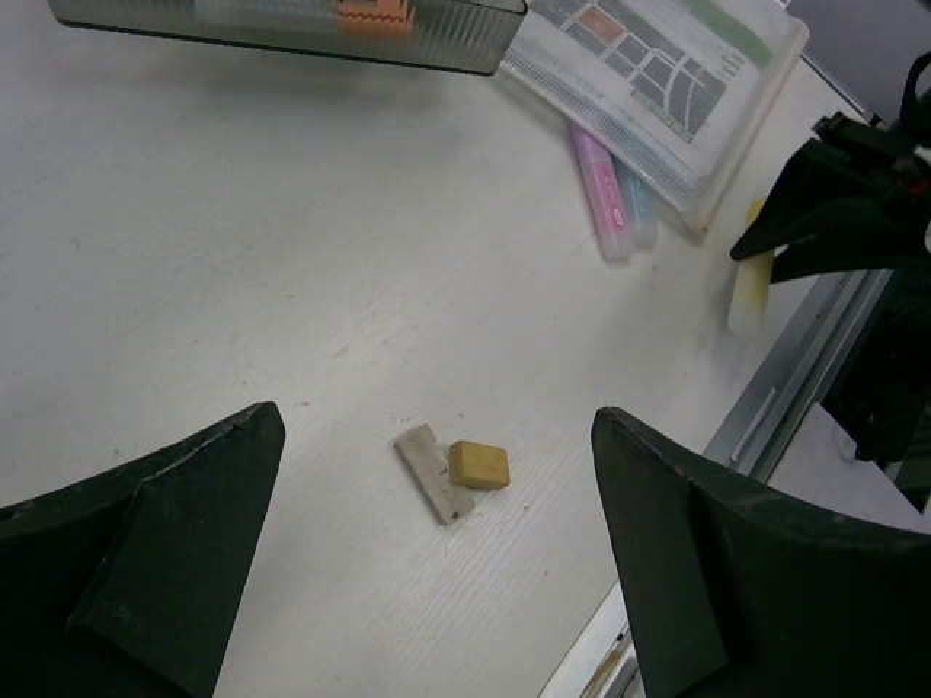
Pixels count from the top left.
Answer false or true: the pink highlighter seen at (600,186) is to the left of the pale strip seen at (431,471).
false
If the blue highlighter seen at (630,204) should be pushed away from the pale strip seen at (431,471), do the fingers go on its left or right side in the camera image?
left
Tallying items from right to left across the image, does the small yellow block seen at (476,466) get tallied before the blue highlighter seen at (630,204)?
no
